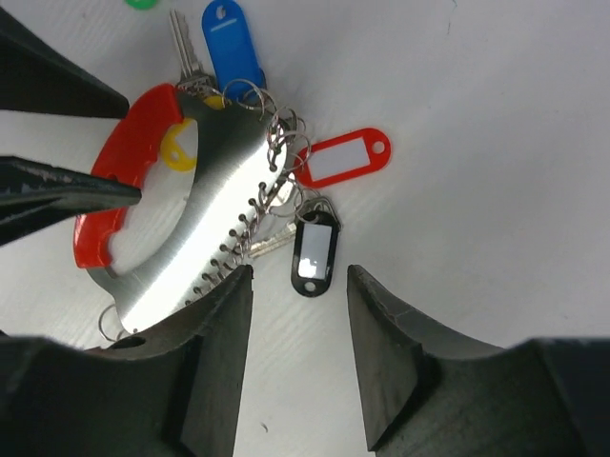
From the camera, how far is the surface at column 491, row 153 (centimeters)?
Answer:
The depth is 17.6 centimeters.
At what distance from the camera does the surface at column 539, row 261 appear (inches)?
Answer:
Roughly 7.2 inches from the viewpoint.
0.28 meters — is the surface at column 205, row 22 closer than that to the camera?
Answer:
Yes
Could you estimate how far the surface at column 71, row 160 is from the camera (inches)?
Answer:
About 8.0 inches.
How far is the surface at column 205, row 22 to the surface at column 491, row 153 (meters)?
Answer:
My estimate is 0.150 meters.
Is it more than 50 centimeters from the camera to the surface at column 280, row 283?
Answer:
No
